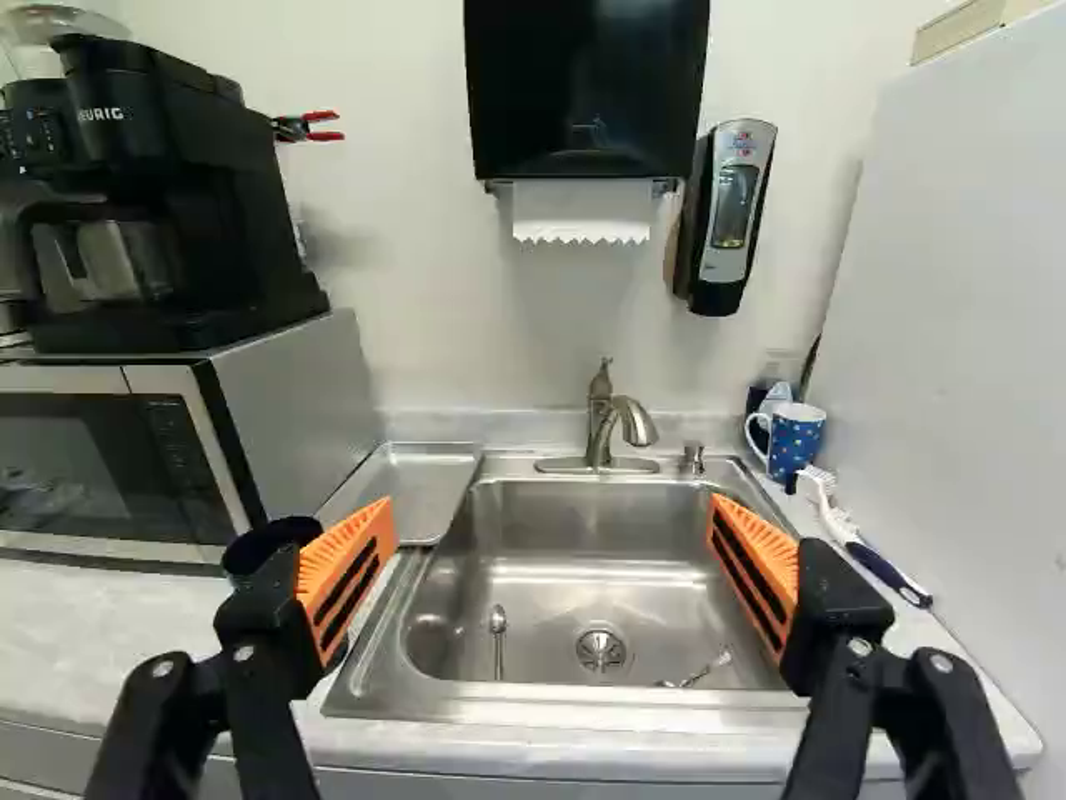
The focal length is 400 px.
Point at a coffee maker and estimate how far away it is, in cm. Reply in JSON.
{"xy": [157, 249], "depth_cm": 53.8}
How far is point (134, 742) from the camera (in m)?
0.083
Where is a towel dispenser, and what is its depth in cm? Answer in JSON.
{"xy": [583, 87], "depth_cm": 48.6}
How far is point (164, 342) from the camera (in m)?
0.475
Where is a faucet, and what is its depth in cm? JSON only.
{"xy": [635, 424], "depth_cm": 59.0}
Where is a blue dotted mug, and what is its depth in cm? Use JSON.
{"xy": [797, 424], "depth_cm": 73.5}
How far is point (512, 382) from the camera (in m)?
0.889
